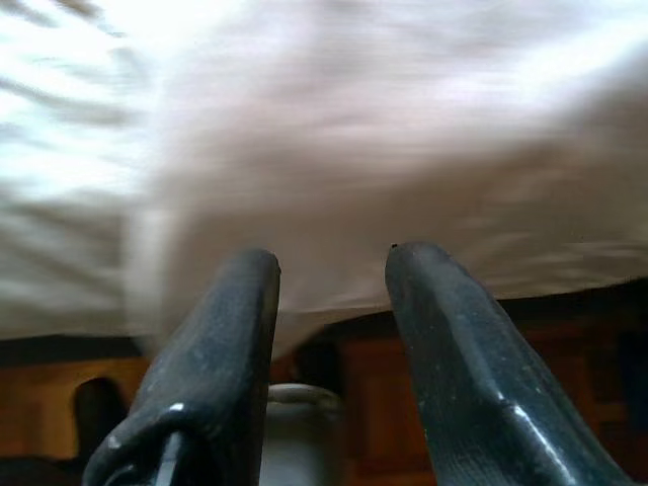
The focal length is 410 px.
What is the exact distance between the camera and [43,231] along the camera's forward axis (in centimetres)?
25.3

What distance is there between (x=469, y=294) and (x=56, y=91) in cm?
28.6

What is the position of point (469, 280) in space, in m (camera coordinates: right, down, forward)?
(0.026, 0.008, 0.075)

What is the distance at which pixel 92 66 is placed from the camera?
0.251m

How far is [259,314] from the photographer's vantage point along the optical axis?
68 millimetres

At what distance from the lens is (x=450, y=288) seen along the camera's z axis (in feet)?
0.236

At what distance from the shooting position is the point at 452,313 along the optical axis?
6.6 cm

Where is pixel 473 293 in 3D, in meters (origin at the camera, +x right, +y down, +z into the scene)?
(0.025, 0.010, 0.070)

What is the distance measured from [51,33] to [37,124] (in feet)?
0.197

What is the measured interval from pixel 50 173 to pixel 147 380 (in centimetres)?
24.2

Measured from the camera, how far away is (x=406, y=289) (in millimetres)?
87

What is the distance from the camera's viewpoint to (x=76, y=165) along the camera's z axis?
0.800 ft

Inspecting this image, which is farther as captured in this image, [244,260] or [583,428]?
[244,260]

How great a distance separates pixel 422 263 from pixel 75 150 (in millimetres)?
244

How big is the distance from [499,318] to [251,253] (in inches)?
1.98

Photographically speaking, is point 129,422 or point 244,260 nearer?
point 129,422

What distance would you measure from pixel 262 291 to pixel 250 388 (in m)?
0.020

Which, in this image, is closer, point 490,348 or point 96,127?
point 490,348

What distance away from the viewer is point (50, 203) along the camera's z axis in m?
0.246

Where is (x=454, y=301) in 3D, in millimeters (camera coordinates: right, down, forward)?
(21, 11, 68)

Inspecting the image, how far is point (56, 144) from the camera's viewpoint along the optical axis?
0.247m

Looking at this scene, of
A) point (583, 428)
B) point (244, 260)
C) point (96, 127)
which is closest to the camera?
point (583, 428)

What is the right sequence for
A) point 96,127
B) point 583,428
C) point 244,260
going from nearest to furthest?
point 583,428
point 244,260
point 96,127
